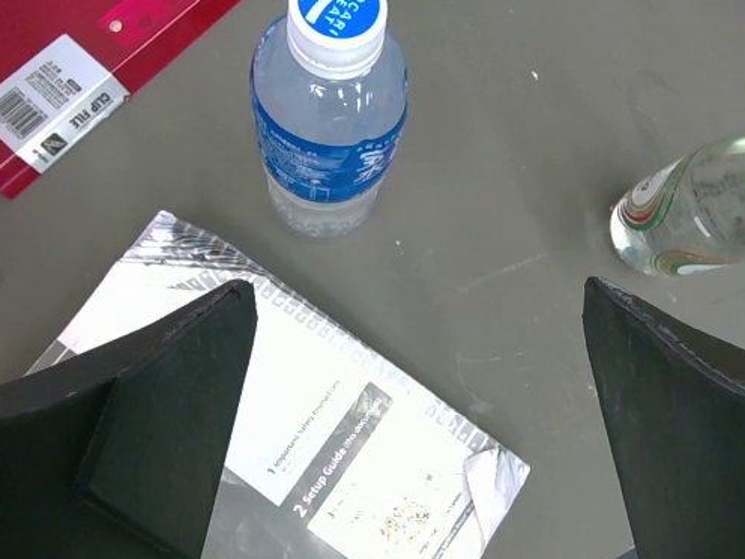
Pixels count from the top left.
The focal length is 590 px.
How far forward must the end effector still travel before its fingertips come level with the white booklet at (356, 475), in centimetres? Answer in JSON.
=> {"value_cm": 1.7}
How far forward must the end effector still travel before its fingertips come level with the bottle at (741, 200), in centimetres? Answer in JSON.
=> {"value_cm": 10.4}
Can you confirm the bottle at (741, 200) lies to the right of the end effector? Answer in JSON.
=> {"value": true}
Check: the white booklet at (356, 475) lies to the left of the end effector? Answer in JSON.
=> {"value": true}
